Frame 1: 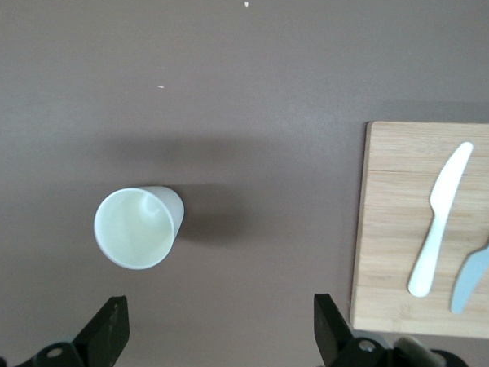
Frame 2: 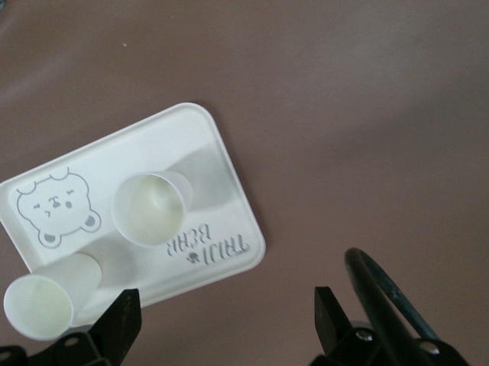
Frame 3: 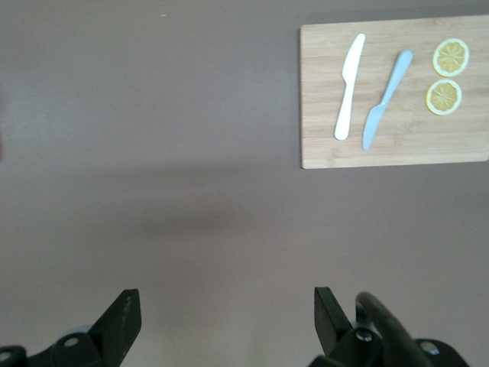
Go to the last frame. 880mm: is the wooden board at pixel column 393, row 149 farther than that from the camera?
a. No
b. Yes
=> a
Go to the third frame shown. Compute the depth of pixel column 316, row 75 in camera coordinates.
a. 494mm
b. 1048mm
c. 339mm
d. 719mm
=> a
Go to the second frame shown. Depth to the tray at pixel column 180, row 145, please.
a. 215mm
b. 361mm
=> b
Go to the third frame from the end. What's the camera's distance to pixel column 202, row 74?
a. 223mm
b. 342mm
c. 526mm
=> b
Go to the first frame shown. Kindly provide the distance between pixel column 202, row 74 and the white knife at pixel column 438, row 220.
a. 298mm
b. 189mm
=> a
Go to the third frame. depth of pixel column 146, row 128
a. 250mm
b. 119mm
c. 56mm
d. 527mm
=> d
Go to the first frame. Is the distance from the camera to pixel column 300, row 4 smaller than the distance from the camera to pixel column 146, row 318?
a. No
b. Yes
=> b
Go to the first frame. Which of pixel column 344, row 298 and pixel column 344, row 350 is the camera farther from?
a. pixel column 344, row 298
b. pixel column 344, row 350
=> a
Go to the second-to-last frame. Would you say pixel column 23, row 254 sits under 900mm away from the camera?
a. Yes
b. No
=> a
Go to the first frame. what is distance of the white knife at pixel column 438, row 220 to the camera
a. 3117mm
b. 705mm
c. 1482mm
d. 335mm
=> d
